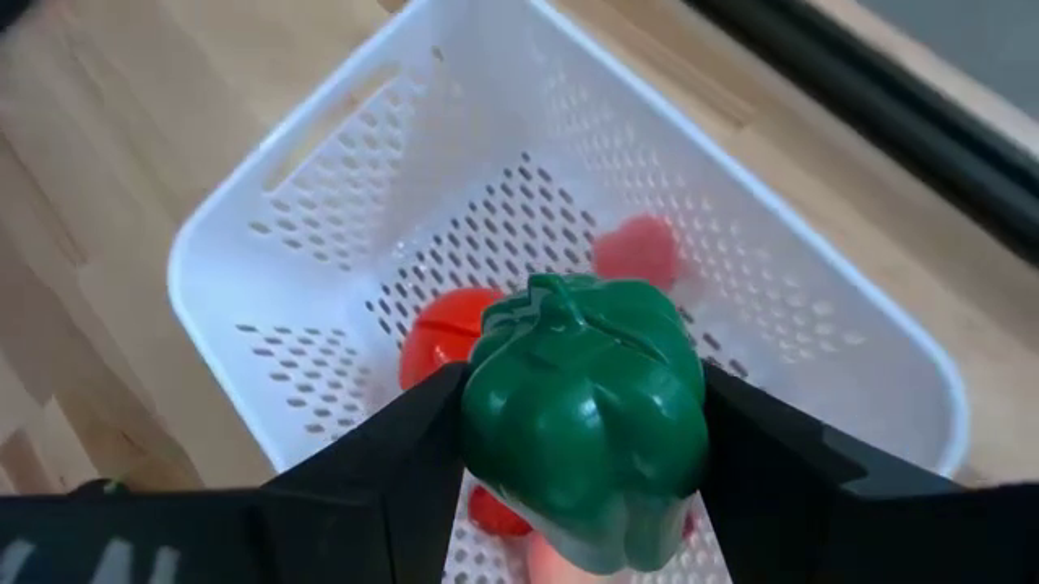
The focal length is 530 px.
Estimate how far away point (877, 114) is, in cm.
20.2
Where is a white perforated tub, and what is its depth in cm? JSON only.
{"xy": [325, 219], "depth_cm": 20.6}
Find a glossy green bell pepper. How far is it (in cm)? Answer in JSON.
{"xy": [585, 414], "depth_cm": 7.9}
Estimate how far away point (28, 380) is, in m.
0.28
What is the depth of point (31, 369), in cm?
27.8
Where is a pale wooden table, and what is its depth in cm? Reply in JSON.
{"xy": [116, 179], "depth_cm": 28.8}
